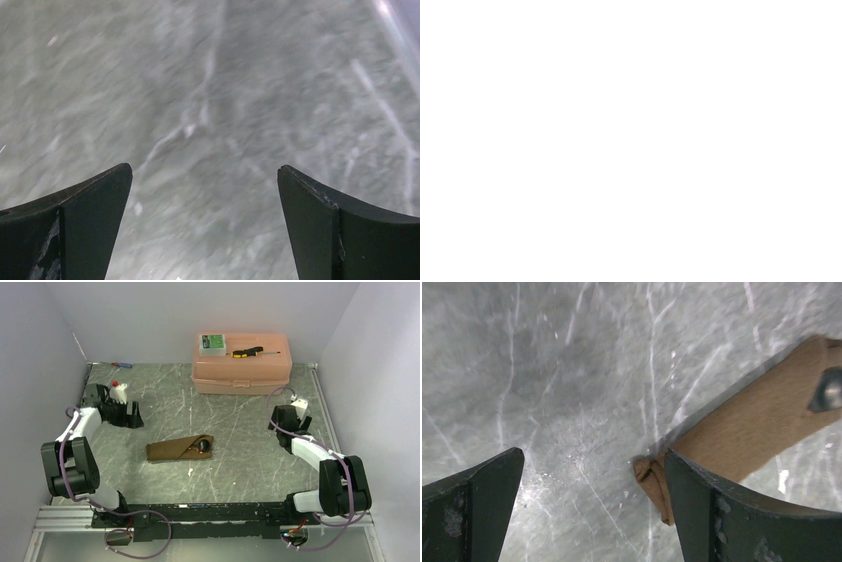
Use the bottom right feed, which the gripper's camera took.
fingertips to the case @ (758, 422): 19.3cm
